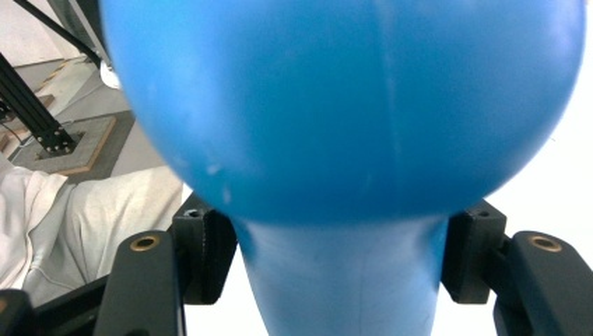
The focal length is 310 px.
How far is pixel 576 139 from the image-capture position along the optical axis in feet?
0.721

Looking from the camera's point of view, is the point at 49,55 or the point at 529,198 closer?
the point at 529,198

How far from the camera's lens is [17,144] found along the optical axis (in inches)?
58.53

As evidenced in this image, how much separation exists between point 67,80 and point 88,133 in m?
0.888

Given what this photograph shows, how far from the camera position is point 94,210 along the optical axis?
15.51 inches

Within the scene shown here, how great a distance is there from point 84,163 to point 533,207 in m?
1.553

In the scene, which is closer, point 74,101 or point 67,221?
point 67,221

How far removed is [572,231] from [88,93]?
89.61 inches

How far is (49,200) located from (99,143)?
47.64 inches

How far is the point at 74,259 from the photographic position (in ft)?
1.223

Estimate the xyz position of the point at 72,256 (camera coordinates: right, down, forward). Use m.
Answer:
(-0.273, 0.109, 0.368)

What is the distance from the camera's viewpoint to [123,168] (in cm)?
129.3

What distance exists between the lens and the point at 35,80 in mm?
2137

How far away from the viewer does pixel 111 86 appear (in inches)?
72.48

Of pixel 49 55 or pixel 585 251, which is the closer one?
pixel 585 251

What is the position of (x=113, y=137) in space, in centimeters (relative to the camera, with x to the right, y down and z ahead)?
(-89.0, -14.5, 147.9)

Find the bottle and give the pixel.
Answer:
[343, 105]

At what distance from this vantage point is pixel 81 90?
1911 millimetres
